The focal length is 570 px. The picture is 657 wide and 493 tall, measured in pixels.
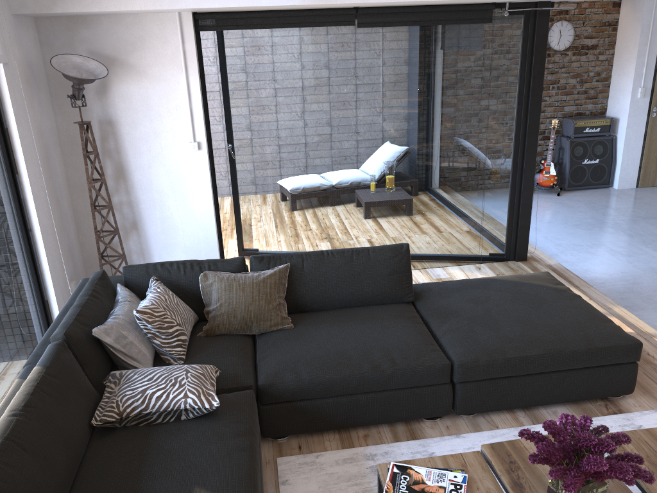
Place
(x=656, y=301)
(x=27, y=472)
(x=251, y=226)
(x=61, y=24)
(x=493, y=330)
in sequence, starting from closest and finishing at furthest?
(x=27, y=472), (x=493, y=330), (x=61, y=24), (x=656, y=301), (x=251, y=226)

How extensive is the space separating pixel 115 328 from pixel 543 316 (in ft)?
7.30

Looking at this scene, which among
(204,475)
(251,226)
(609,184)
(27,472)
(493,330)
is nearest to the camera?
(27,472)

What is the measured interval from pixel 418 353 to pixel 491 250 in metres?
2.37

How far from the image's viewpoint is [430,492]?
1.98 metres

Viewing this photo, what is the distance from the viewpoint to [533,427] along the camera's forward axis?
2.83 m

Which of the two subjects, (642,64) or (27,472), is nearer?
(27,472)

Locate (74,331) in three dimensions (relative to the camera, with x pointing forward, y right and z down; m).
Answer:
(2.53, -1.13, 0.34)

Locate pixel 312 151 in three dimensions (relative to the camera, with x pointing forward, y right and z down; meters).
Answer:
(4.87, -0.14, -0.89)

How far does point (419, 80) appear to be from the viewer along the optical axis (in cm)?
453

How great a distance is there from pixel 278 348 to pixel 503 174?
2704 mm

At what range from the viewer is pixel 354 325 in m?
3.11

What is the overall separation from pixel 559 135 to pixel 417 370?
609 cm

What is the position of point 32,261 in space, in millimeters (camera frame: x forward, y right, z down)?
(3450, -1795, 38)

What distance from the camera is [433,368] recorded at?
9.13 feet

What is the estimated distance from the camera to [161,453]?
2193 mm

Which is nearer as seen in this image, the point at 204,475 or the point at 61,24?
the point at 204,475

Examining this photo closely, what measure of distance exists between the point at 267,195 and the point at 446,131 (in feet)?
5.40

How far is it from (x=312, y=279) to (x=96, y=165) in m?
1.88

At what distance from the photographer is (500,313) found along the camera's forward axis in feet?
10.5

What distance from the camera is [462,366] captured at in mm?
2794

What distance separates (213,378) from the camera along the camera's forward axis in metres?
2.59

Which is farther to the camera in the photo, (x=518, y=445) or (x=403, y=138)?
(x=403, y=138)
